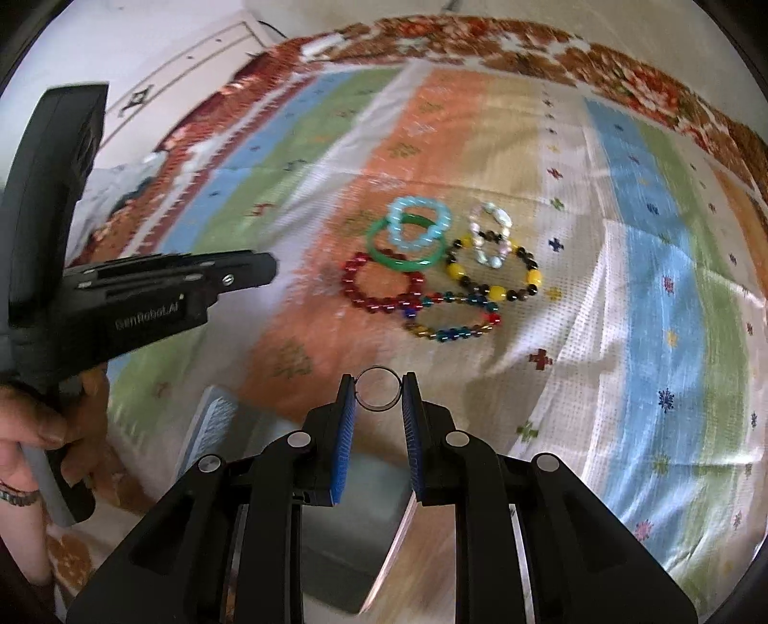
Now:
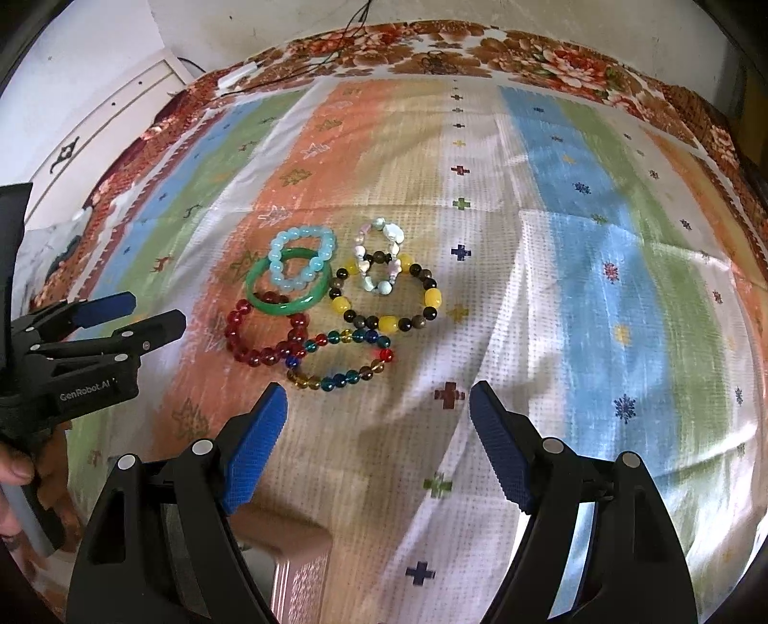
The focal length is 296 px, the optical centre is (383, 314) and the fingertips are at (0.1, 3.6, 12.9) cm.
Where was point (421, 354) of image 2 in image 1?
[522, 322]
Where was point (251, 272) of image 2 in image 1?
[369, 229]
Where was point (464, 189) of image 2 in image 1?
[559, 191]
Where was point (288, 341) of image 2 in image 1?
[407, 294]
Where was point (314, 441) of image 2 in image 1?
[425, 385]
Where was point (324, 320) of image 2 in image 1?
[439, 282]
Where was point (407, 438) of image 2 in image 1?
[505, 391]
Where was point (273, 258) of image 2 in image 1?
[393, 220]
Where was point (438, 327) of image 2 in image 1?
[537, 302]
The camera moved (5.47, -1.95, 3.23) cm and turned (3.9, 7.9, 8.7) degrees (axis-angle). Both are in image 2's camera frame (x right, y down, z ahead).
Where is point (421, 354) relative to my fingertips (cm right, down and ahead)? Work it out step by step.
Same point in image 1: (522, 322)
Lens distortion: too large to triangulate
Depth by eye ≈ 19.5 cm
Right of the camera = (x − centre x) × depth ÷ focal length = (421 − 383) × 19.5 ÷ 296 = 2.5 cm
Down from the camera = (y − centre y) × depth ÷ focal length = (354 − 314) × 19.5 ÷ 296 = 2.6 cm
From the fingertips = (right, down, depth) − fingertips = (2.5, 2.6, 19.5) − (0.1, 3.6, 12.9) = (2.4, -1.0, 6.6) cm
Would closing now pinch that exact spot? no
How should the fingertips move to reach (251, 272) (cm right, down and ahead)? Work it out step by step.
Same point in image 1: (369, 229)
Lens distortion: too large to triangulate
Depth by eye ≈ 23.9 cm
Right of the camera ≈ -11.5 cm
Down from the camera ≈ -3.7 cm
From the fingertips = (right, down, depth) − fingertips = (-11.5, -3.7, 23.9) − (0.1, 3.6, 12.9) = (-11.6, -7.3, 11.0) cm
Would closing now pinch that exact spot? no
